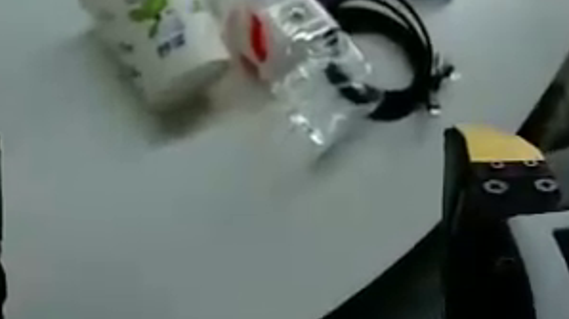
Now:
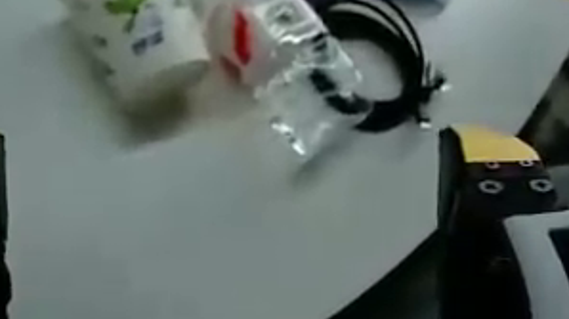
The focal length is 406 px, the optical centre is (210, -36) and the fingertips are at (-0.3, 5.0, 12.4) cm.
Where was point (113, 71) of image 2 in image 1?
[139, 74]
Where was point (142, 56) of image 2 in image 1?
[166, 58]
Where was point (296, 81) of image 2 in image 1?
[311, 75]
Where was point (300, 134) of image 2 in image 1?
[317, 125]
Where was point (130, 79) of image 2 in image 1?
[156, 80]
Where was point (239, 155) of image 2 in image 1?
[257, 148]
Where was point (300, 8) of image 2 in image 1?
[311, 7]
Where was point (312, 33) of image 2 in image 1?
[323, 29]
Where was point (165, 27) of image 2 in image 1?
[186, 31]
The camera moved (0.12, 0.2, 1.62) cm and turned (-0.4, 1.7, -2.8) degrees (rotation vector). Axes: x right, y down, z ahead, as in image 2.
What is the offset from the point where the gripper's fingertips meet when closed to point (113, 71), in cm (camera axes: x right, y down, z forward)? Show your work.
Same point in image 1: (139, 74)
Lens distortion: small
Corrected for the turn = (139, 74) rotated by (0.4, -1.7, 2.8) degrees = (121, 68)
Parallax in x = 121 - 113 = 8 px, too small to triangulate
Depth by eye ≈ 19.5 cm
Right of the camera ≈ -4.9 cm
Down from the camera ≈ 5.4 cm
Offset = (right, down, depth) - fingertips = (-4.9, 5.4, 19.5) - (-0.3, 5.0, 12.4) = (-4.6, 0.4, 7.1) cm
Between the fingers? no
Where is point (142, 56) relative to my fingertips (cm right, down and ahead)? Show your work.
Same point in image 1: (166, 58)
Lens distortion: small
Corrected for the turn = (166, 58) rotated by (0.4, -1.7, 2.8) degrees = (149, 53)
Parallax in x = 149 - 142 = 7 px, too small to triangulate
Depth by eye ≈ 18.9 cm
Right of the camera ≈ -3.3 cm
Down from the camera ≈ 4.4 cm
Offset = (right, down, depth) - fingertips = (-3.3, 4.4, 18.9) - (-0.3, 5.0, 12.4) = (-3.0, -0.6, 6.5) cm
Between the fingers? no
